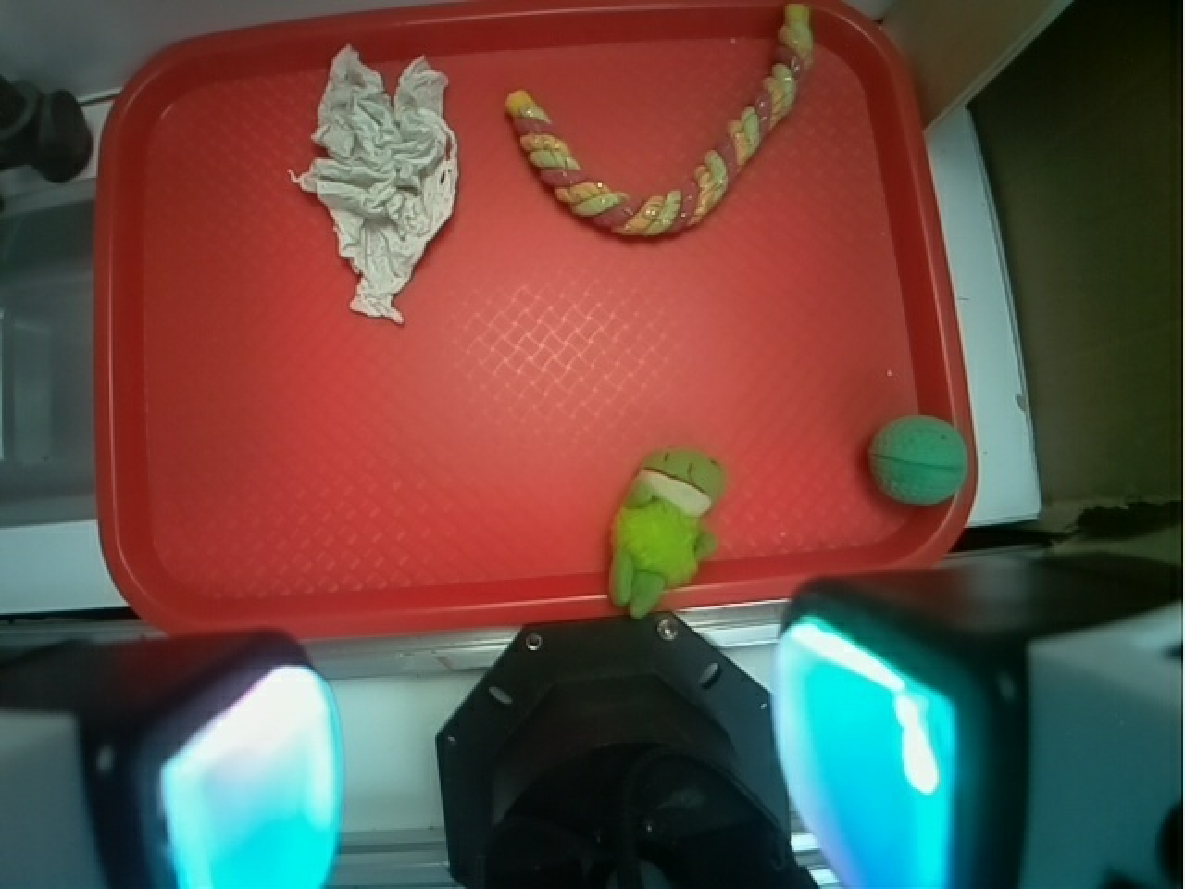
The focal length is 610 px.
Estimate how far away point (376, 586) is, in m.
0.282
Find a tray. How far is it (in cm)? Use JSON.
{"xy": [558, 369], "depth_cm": 29.1}
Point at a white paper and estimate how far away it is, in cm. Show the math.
Position in the image: (382, 178)
Endpoints: (317, 158), (452, 208)
Size in pixels = sqrt((452 - 317)^2 + (208 - 158)^2) = 144 px
Real size: about 7.2 cm
Distance from the camera = focal length * real size / size in pixels = 610 * 7.2 / 144 = 30.5 cm
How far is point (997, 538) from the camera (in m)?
0.296
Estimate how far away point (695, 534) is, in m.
0.267
